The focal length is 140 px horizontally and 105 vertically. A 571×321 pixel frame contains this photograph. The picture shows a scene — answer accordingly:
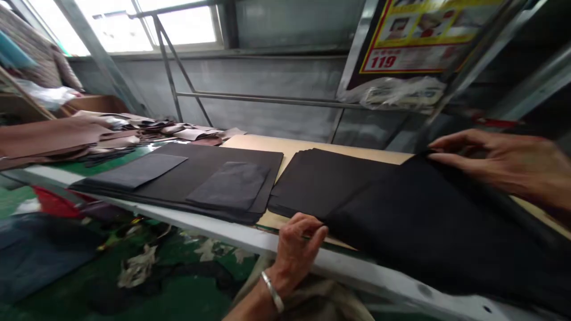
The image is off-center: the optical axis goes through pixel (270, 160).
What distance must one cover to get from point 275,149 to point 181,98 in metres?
2.030

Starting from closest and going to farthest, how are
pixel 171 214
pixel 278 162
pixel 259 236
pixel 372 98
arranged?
1. pixel 259 236
2. pixel 171 214
3. pixel 278 162
4. pixel 372 98

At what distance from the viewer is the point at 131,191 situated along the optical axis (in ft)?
1.364

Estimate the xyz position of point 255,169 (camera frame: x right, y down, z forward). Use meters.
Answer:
(-0.055, 0.045, 0.528)

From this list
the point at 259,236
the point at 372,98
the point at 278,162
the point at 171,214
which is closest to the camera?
the point at 259,236

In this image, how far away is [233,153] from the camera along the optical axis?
2.138 feet

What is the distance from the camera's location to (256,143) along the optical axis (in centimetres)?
75.3

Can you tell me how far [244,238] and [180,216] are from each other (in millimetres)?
178

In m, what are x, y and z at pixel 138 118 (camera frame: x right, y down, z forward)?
(-0.940, -0.400, 1.018)

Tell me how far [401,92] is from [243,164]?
0.771m

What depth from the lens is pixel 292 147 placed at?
72.1cm

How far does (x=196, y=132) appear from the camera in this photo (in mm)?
877

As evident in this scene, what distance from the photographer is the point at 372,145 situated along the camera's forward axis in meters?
1.496

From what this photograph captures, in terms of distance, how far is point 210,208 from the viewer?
1.215 feet

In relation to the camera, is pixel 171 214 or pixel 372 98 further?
pixel 372 98

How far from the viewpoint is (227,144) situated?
2.483ft

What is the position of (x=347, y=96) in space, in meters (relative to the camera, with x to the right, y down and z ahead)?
(0.457, -0.506, 0.842)

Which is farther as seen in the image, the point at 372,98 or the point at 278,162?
the point at 372,98

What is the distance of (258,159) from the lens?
60.3cm

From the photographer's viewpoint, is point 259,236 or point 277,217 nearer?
point 259,236

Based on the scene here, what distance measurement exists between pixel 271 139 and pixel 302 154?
250 millimetres

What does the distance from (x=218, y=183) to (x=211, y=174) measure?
0.232 ft

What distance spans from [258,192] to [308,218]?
0.601 ft
